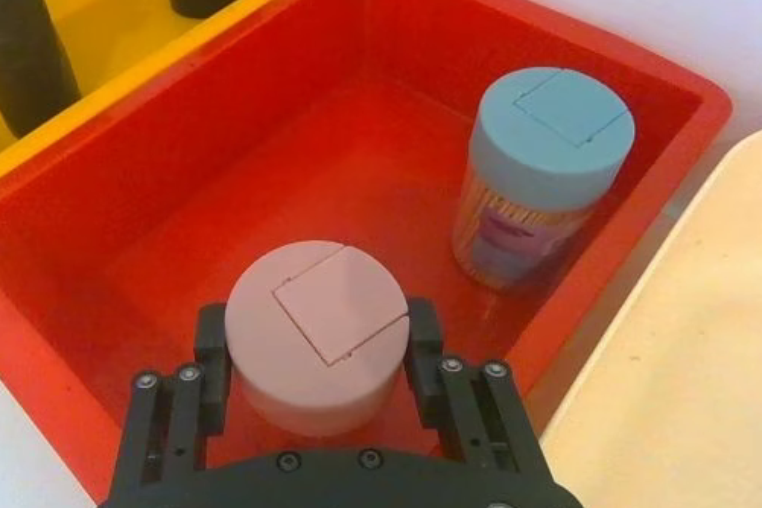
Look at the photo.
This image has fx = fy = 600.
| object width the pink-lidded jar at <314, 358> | 4.8 centimeters. |
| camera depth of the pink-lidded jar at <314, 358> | 15.5 centimeters. |
